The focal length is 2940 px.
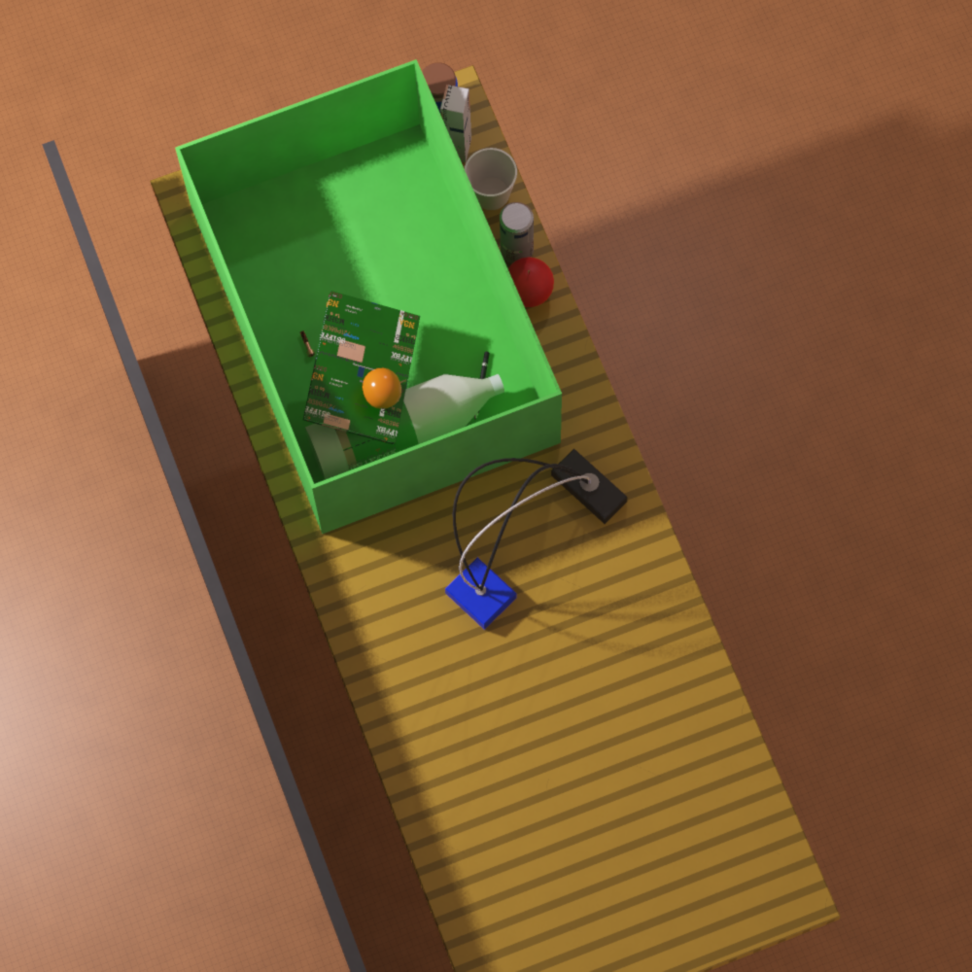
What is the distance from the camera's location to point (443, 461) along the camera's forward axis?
14.682 ft

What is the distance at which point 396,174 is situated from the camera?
15.616 ft

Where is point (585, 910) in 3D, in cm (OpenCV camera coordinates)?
(14.8, 63.1, 437.2)

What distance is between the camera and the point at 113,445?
5385 millimetres

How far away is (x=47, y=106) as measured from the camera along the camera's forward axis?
18.400ft

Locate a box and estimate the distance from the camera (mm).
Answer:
[457,119], 4620 mm

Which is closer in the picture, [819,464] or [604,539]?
[604,539]

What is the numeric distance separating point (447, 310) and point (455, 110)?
32.0 centimetres

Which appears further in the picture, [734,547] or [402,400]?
[734,547]

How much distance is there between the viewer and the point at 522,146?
219.10 inches

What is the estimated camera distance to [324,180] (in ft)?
15.612

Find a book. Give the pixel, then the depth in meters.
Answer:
(351, 358), 4.526 meters

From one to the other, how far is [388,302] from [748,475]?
3.128 ft

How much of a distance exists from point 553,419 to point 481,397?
13.8cm

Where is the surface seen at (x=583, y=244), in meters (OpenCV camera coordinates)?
(0.183, -0.452, 5.498)

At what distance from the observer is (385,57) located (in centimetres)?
563.0

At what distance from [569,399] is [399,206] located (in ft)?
1.405

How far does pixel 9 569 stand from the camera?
5.312 meters
